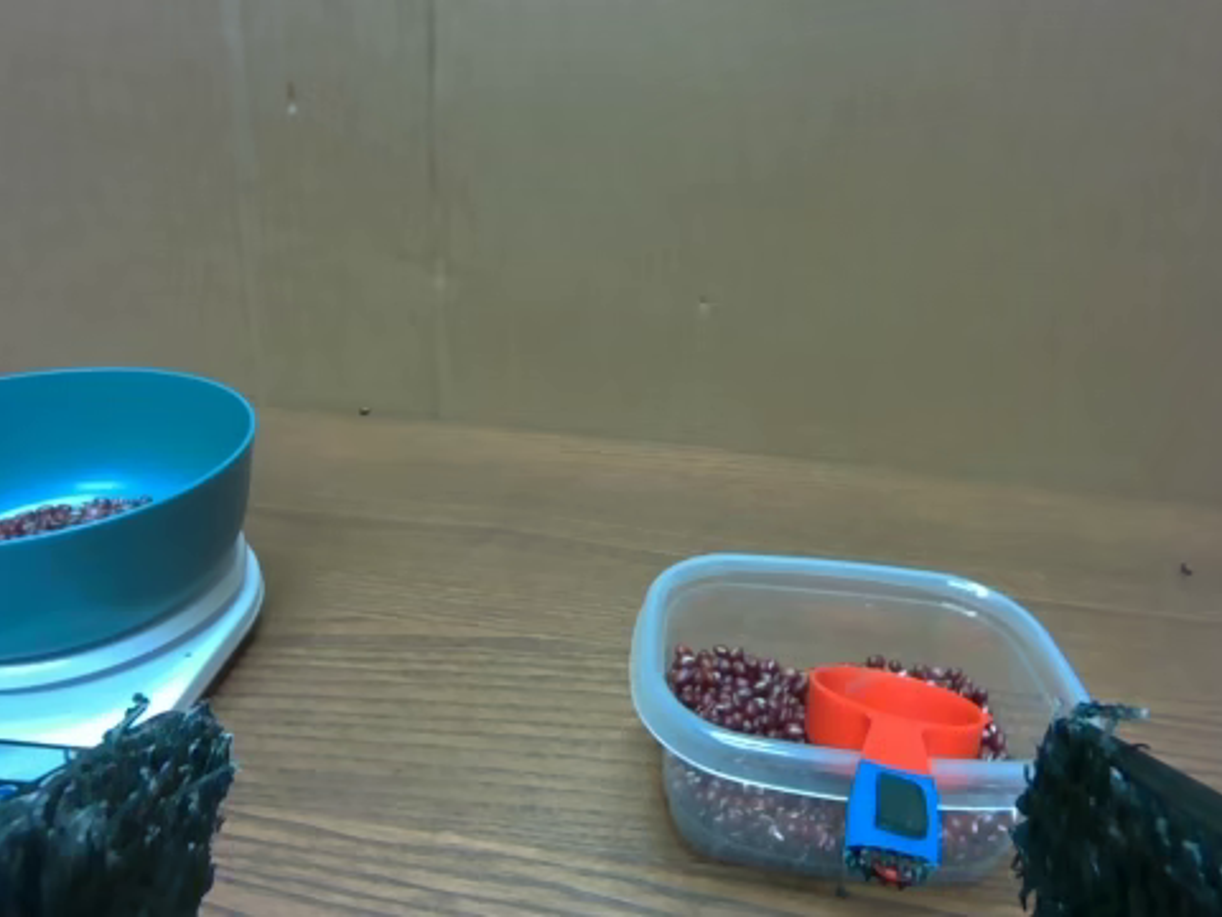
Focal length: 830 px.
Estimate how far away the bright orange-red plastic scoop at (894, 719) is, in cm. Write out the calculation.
True size ≈ 5.9 cm
Edge pixels: (810, 692), (979, 747)
Apparent size = √((979 - 810)² + (747 - 692)²) = 178 px
Depth = focal length × true size / apparent size = 830 × 5.9 / 178 = 27.5 cm
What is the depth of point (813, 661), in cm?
36.0
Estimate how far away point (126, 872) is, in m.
0.080
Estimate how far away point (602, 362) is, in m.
0.610
